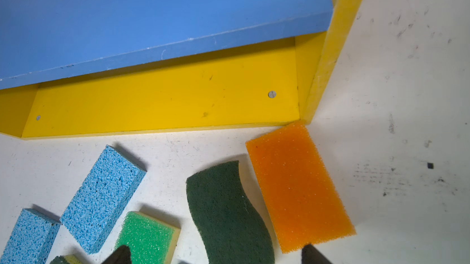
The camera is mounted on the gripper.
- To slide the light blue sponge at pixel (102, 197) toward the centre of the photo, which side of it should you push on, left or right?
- Left
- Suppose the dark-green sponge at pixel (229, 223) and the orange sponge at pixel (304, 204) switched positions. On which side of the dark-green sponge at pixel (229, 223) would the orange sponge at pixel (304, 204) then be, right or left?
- Left
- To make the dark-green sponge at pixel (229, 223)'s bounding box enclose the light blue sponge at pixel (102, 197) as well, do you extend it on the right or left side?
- Left
